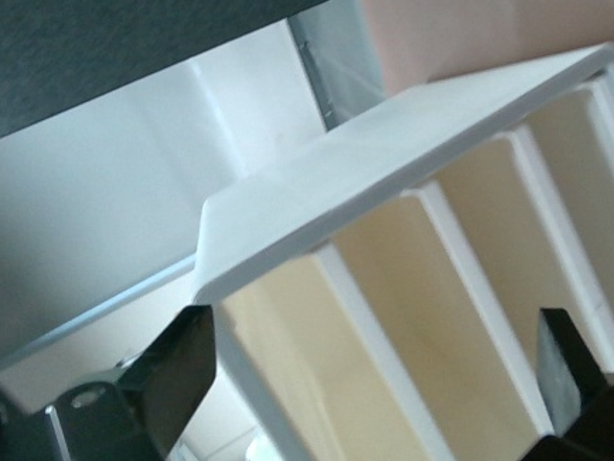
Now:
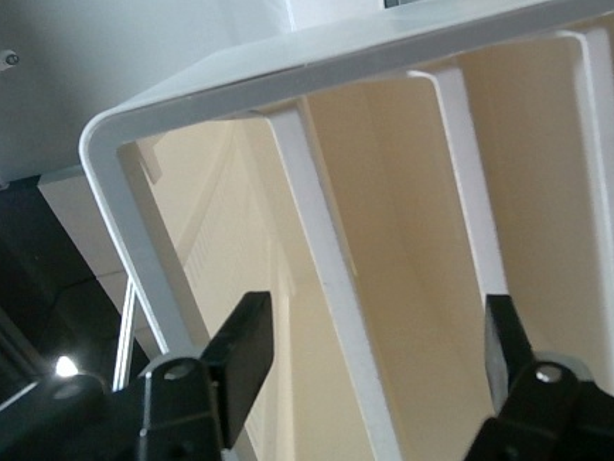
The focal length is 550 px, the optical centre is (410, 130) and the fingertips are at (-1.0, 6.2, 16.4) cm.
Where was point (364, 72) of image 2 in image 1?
[372, 204]
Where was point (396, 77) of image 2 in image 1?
[393, 200]
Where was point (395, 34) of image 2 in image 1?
[384, 169]
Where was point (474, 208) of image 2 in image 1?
[472, 277]
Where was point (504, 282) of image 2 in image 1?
[507, 324]
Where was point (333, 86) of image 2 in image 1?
[353, 220]
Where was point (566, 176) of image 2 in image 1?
[528, 231]
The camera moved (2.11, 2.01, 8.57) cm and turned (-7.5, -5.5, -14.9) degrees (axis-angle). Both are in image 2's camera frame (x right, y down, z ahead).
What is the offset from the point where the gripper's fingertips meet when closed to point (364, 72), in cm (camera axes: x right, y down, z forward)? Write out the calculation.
Same point in image 1: (372, 204)
Lens distortion: small
Without the rotation = (372, 204) rotated by (7.5, 5.5, 14.9) degrees = (416, 127)
Shift in y = 127 − 72 = 55 px
Pixels from centre = 127 − 130 = -3 px
Depth = (focal length × move down − pixels from centre × move ahead) / shift = (550 × 2.01 − (-3) × 8.57) / 55 = (1105.5 − (-25.71)) / 55 = 1131.21 / 55 = 20.6 cm
Right of the camera = (x − centre x) × depth / focal length = (364 − 410) × 20.6 / 550 = -1.7 cm
Down from the camera = (y − centre y) × depth / focal length = (72 − 130) × 20.6 / 550 = -2.2 cm
Offset = (right, down, depth) − fingertips = (-1.7, -2.2, 20.6) − (-1.0, 6.2, 16.4) = (-0.7, -8.4, 4.2) cm
Would the fingertips close on that exact spot? no
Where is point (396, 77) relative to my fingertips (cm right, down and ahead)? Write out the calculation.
Same point in image 1: (393, 200)
Lens distortion: small
Without the rotation = (393, 200) rotated by (7.5, 5.5, 14.9) degrees = (437, 129)
Shift in y = 129 − 77 = 52 px
Pixels from centre = 129 − 130 = -1 px
Depth = (focal length × move down − pixels from centre × move ahead) / shift = (550 × 2.01 − (-1) × 8.57) / 52 = (1105.5 − (-8.57)) / 52 = 1114.07 / 52 = 21.4 cm
Right of the camera = (x − centre x) × depth / focal length = (396 − 410) × 21.4 / 550 = -0.5 cm
Down from the camera = (y − centre y) × depth / focal length = (77 − 130) × 21.4 / 550 = -2.1 cm
Offset = (right, down, depth) − fingertips = (-0.5, -2.1, 21.4) − (-1.0, 6.2, 16.4) = (0.5, -8.3, 5.0) cm
Would the fingertips close on that exact spot? no
